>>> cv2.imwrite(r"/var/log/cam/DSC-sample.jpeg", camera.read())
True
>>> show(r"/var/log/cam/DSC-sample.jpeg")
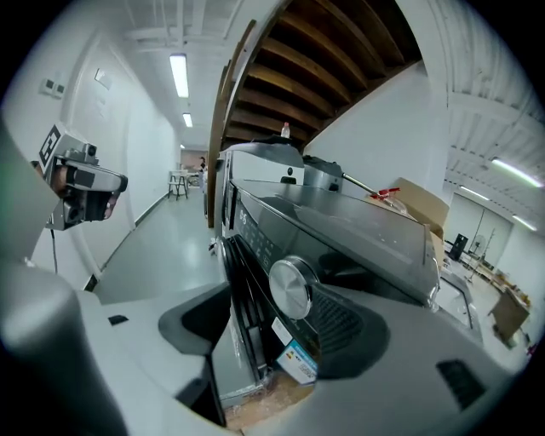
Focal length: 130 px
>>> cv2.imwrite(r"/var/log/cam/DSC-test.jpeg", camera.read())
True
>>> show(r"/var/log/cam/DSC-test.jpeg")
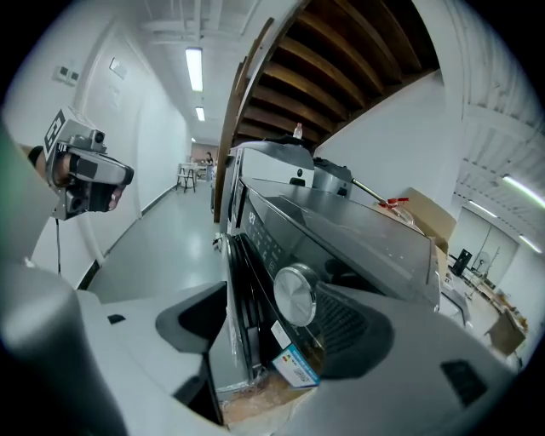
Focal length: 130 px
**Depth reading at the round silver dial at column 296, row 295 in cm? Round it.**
Close to 12 centimeters.

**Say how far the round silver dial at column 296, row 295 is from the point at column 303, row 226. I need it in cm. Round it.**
Roughly 7 centimeters.

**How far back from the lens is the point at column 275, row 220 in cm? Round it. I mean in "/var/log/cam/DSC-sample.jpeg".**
Maybe 14 centimeters.

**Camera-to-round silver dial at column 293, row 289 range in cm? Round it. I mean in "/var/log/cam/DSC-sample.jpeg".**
The round silver dial at column 293, row 289 sits about 10 centimeters away.

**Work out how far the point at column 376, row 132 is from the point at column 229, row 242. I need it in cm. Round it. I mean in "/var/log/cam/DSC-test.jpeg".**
I get 175 centimeters.

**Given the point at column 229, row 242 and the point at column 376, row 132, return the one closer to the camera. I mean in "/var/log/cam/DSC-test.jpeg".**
The point at column 229, row 242.

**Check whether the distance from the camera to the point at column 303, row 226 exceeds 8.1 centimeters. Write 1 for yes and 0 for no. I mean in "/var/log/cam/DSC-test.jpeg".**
1

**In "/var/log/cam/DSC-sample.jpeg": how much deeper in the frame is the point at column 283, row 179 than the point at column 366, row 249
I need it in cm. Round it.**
68 centimeters farther.

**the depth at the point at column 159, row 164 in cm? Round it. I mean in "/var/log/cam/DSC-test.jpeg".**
The point at column 159, row 164 sits about 192 centimeters away.

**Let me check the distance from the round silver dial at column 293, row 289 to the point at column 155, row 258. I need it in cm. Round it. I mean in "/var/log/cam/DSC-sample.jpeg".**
About 155 centimeters apart.

